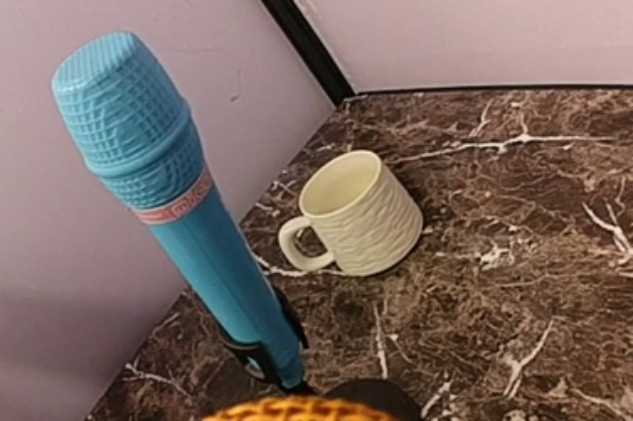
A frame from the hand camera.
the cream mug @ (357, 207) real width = 14 cm
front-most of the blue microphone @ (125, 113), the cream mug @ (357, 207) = The blue microphone
